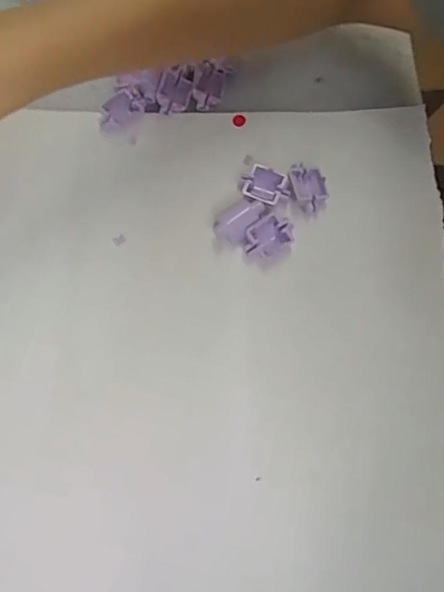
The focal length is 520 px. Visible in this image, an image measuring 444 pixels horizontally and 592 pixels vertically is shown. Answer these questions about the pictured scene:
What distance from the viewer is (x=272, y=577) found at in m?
0.309

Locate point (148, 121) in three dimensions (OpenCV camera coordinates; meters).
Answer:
(-0.043, -0.103, 0.298)

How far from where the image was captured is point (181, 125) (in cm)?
30.2

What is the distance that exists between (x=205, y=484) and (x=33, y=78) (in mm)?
243

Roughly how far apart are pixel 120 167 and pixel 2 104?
9.7cm

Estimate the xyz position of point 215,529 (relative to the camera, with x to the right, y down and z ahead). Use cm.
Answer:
(-0.5, 13.7, 31.6)

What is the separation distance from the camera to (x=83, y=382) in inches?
12.20

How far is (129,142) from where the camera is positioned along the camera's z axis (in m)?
0.297

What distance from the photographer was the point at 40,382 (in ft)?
0.990

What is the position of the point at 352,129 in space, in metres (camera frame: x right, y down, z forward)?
(0.075, -0.099, 0.302)

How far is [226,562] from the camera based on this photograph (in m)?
0.309

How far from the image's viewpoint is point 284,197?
11.32 inches

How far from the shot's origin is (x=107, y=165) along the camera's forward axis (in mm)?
292

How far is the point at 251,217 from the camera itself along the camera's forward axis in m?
0.280
